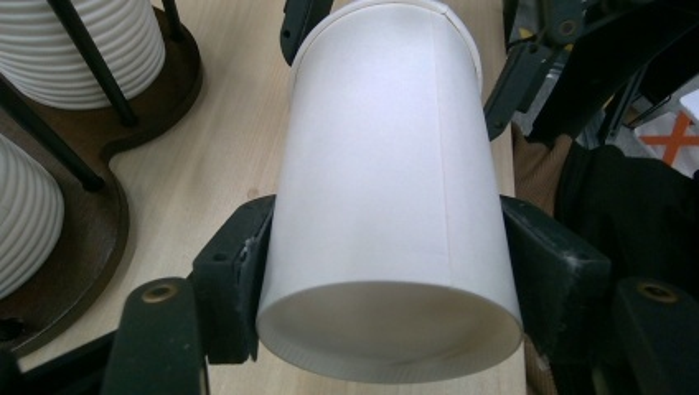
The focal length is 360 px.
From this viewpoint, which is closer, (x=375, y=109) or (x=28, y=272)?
(x=375, y=109)

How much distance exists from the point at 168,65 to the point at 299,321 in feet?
0.62

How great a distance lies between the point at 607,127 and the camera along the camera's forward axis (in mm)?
1170

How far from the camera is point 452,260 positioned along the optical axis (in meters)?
0.06

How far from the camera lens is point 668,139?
3.994 feet

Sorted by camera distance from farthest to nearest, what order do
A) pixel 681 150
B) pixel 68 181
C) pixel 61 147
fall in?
pixel 681 150, pixel 68 181, pixel 61 147

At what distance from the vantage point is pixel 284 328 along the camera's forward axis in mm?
73

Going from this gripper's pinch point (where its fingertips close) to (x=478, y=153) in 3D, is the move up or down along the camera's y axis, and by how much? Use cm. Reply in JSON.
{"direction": "up", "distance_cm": 1.7}

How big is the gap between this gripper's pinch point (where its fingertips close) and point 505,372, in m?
0.12

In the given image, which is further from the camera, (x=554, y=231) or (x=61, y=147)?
(x=61, y=147)

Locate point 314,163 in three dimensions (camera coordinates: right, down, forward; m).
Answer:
(-0.007, -0.007, 0.075)

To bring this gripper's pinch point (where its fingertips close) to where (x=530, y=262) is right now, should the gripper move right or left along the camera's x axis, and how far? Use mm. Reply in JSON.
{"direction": "right", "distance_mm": 28}

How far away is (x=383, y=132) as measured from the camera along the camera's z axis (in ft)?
0.24

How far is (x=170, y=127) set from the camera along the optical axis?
19.6 cm

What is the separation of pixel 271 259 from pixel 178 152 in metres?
0.15

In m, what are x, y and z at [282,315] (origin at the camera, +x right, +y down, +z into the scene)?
(-0.013, 0.023, 0.069)

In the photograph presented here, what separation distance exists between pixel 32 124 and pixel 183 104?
8.0 centimetres

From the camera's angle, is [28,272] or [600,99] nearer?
[28,272]

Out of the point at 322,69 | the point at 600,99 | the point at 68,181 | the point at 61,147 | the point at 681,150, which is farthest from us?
the point at 681,150

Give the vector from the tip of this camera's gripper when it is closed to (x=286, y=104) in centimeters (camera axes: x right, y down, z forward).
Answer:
(-4.9, -6.4, 10.5)

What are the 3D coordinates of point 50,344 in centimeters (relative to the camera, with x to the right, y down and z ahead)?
(-12.2, 6.0, 14.4)

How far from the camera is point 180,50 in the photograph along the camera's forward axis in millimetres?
208

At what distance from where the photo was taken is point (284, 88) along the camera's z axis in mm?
223

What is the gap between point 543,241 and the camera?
0.230 feet

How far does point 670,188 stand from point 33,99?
43.4cm

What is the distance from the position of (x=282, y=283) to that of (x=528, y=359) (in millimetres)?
248

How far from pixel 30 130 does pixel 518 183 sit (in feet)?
1.04
